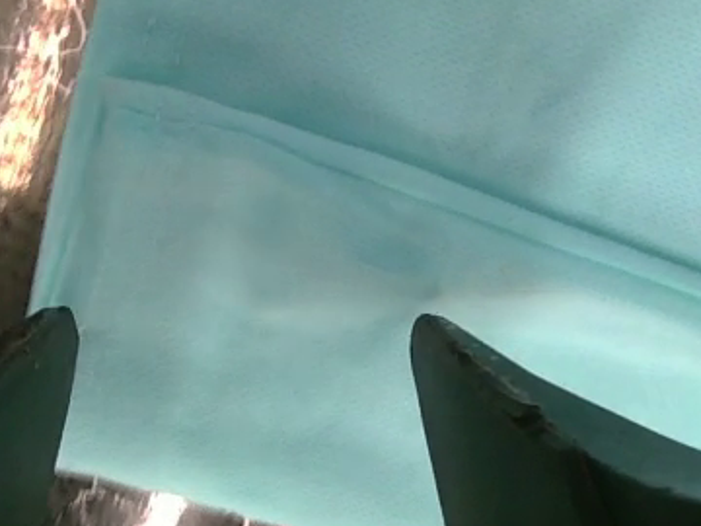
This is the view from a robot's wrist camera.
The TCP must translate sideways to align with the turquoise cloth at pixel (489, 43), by 45 millimeters right.
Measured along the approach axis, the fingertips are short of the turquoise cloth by 33 millimeters.
